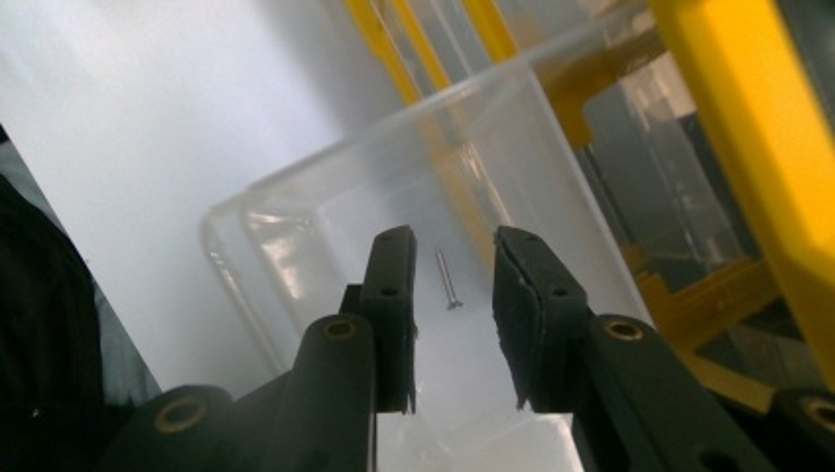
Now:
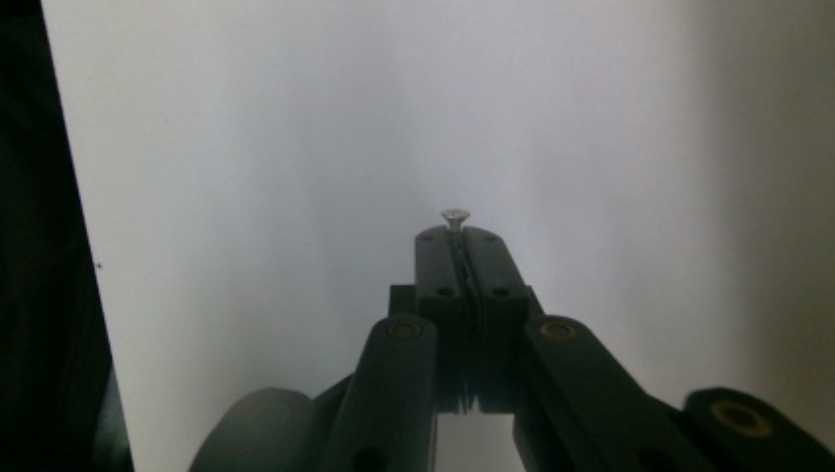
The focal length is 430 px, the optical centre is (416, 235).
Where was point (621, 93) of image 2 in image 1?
[292, 108]
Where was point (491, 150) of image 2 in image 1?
[250, 146]
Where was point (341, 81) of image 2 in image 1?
[176, 139]
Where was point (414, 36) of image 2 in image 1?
[201, 111]
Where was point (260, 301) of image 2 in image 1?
[173, 246]
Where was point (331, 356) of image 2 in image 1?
[215, 258]
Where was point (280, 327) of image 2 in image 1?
[187, 254]
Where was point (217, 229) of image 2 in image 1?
[141, 221]
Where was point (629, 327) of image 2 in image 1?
[332, 197]
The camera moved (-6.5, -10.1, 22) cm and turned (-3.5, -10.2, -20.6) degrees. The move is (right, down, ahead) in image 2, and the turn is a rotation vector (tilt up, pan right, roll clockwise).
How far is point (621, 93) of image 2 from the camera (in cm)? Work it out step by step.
Same point in image 1: (292, 108)
Lens distortion: small
Without the rotation = (292, 108) rotated by (3.5, 10.2, 20.6) degrees = (425, 61)
Shift in x = 425 - 621 = -196 px
Pixels from centre = 425 - 416 = 9 px
Depth = (focal length * move right - pixels from centre * move ahead) / shift = (430 * (-6.5) - 9 * 22) / (-196) = (-2795 - 198) / (-196) = -2993 / (-196) = 15.3 cm
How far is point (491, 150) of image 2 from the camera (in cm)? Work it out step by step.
Same point in image 1: (250, 146)
Lens distortion: small
Without the rotation = (250, 146) rotated by (3.5, 10.2, 20.6) degrees = (374, 85)
Shift in x = 374 - 491 = -117 px
Pixels from centre = 374 - 416 = -42 px
Depth = (focal length * move right - pixels from centre * move ahead) / shift = (430 * (-6.5) - (-42) * 22) / (-117) = (-2795 - (-924)) / (-117) = -1871 / (-117) = 16.0 cm
